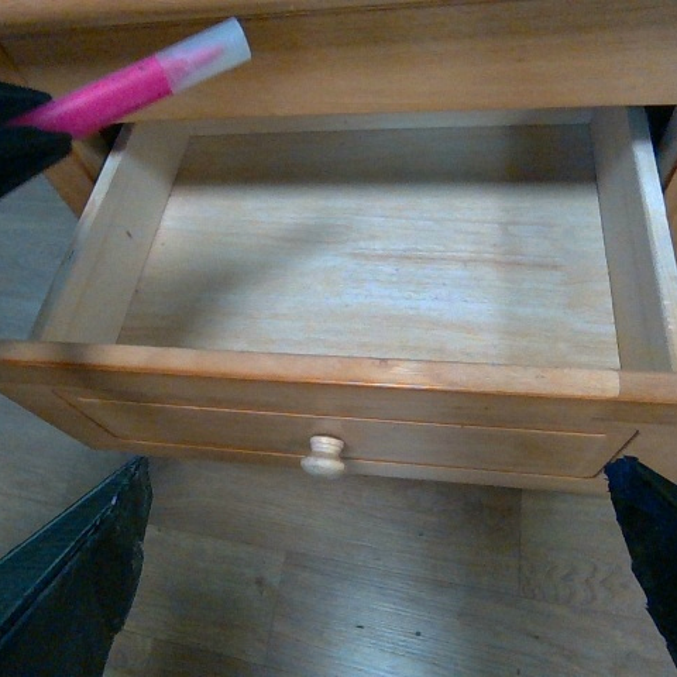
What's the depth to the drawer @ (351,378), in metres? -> Roughly 0.24 metres.
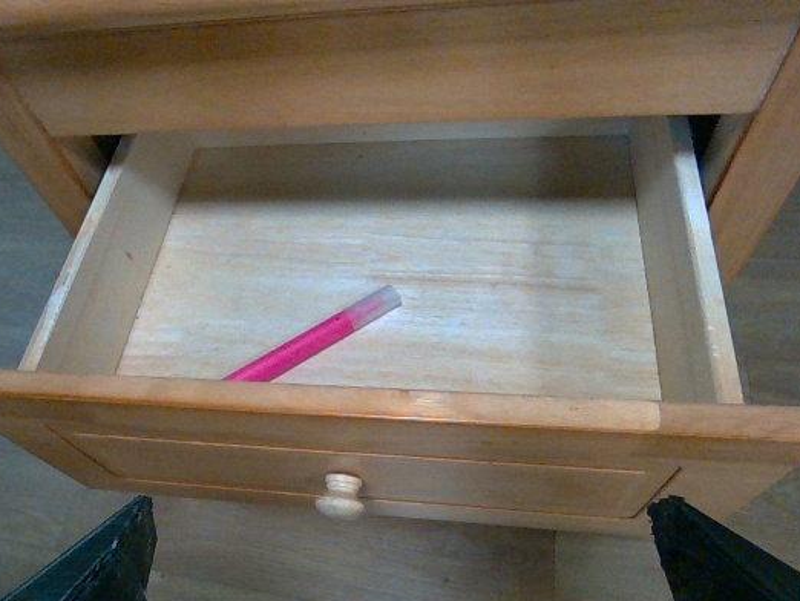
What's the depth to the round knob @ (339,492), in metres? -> Roughly 0.30 metres.
